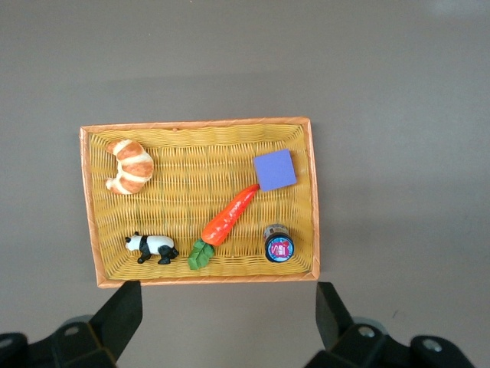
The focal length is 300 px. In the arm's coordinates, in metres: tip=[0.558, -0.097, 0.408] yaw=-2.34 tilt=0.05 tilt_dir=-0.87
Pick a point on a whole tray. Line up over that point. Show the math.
Whole tray: pixel (199, 192)
Going straight down, the gripper lands at: (241, 213)
Offset right in the image ≈ -0.081 m
Offset up in the image ≈ 0.039 m
Image right, in the arm's axes = (cos(yaw), sin(yaw)) = (cos(-2.34), sin(-2.34)) = (-0.696, -0.718)
Image up, in the arm's axes = (-sin(yaw), cos(yaw)) = (0.718, -0.696)
Move = offset right × image right + offset up × image up = -0.081 × (-0.696, -0.718) + 0.039 × (0.718, -0.696) = (0.084, 0.031) m
New position = tip + move = (0.558, -0.097) + (0.084, 0.031) = (0.642, -0.066) m
Distance to move = √(0.084² + 0.031²) = 0.090 m
Lined up to begin with (within 0.02 m)? 0.090 ≥ 0.02, so no
